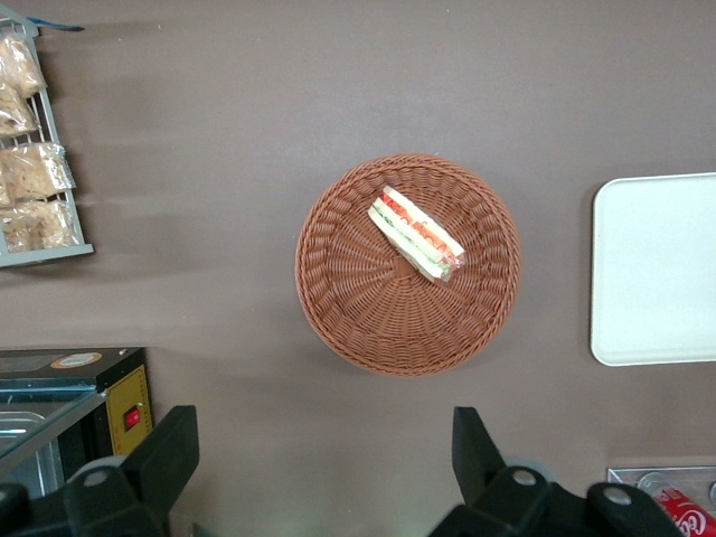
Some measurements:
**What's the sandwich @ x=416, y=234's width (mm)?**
Around 55 mm.

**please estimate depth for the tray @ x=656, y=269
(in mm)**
Around 606 mm.

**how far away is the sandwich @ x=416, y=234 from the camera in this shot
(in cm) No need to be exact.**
Around 52 cm.

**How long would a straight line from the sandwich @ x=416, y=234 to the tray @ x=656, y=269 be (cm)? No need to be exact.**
Around 36 cm.

